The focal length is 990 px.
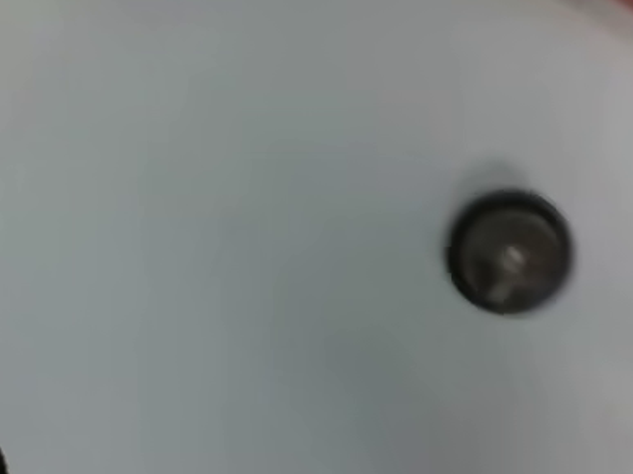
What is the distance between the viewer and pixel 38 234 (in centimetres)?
29.7

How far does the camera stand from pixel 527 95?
0.944 feet

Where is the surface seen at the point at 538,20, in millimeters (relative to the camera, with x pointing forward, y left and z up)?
(286, -61, 60)

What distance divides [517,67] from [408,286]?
6.9 cm

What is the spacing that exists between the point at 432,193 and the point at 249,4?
76 mm

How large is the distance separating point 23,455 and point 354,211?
0.416 ft

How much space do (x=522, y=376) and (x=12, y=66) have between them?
175 millimetres

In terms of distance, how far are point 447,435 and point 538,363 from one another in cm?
3.4

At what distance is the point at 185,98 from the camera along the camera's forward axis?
0.291 meters

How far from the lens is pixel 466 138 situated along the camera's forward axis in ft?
0.948

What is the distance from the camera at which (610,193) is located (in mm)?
289

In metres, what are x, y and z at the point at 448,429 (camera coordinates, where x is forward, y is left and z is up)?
(0.296, -0.039, -0.057)

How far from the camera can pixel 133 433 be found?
0.986 ft

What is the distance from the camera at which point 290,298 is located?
29.5 cm

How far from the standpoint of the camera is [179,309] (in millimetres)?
297

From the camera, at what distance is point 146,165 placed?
29.3cm

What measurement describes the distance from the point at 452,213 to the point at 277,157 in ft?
0.174

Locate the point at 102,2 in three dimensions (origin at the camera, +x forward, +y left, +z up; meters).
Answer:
(0.291, 0.062, 0.068)
